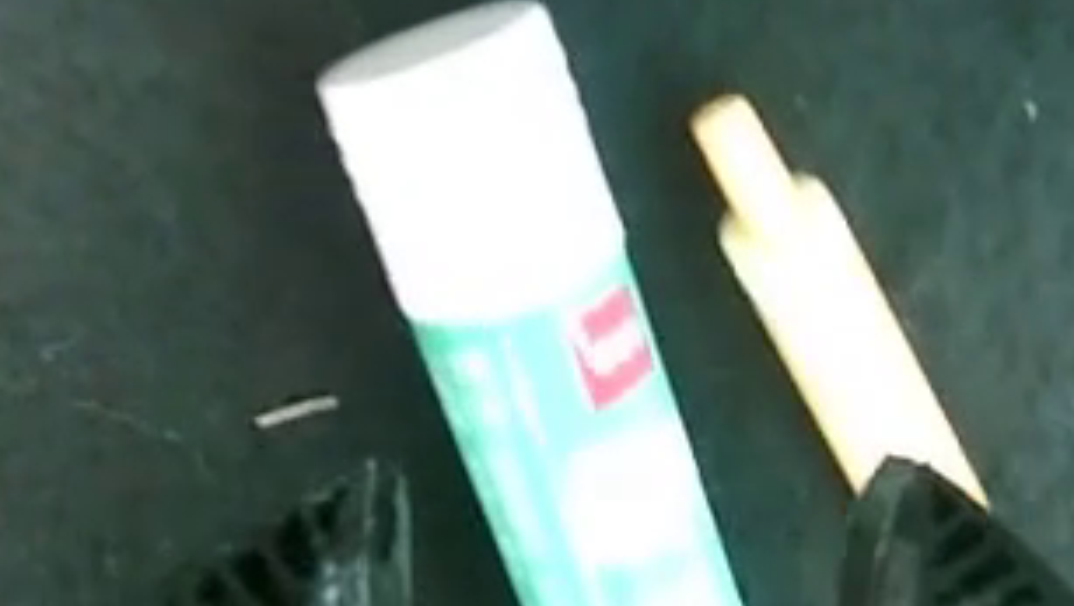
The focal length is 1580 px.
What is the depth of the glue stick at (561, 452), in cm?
14.0
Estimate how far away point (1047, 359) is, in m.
0.166
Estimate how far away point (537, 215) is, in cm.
13.4
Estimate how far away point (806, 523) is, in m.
0.169
